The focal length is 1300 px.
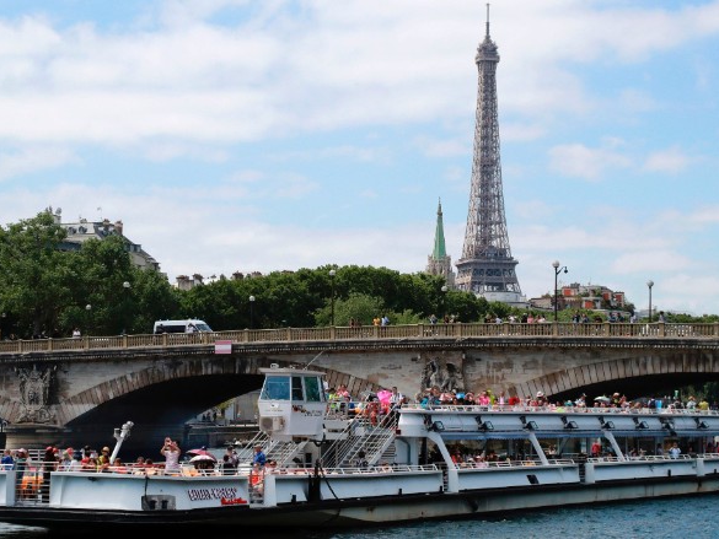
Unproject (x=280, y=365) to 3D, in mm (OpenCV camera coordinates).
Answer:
(-4549, 5545, 75119)

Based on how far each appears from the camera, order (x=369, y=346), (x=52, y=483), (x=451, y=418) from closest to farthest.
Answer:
(x=52, y=483) < (x=451, y=418) < (x=369, y=346)

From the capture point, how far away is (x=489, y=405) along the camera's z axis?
52224 mm

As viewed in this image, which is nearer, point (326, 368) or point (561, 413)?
point (561, 413)

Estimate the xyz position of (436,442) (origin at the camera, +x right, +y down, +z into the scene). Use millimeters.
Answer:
(2870, 6428, 48276)

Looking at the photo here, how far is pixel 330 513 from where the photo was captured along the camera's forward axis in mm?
43208

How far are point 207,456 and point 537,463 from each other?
16480mm

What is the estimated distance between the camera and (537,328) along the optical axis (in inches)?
2672

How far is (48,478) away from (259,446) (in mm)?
7428

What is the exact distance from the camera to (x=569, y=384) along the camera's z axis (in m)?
66.6

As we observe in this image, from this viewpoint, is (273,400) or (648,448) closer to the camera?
(273,400)

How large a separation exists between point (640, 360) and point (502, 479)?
57.5 feet

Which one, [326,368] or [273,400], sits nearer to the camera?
[273,400]

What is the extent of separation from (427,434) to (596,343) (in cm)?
1983

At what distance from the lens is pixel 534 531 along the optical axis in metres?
45.8

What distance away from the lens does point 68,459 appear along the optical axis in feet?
135

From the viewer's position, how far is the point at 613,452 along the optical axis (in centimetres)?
5689

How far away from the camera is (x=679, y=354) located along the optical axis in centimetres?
6419

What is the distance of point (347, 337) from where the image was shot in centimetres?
7331

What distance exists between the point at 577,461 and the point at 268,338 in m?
26.2

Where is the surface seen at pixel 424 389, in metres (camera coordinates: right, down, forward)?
(3.49, 6.45, 69.70)

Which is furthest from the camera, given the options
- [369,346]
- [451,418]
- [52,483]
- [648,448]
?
[369,346]

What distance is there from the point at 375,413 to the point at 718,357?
883 inches
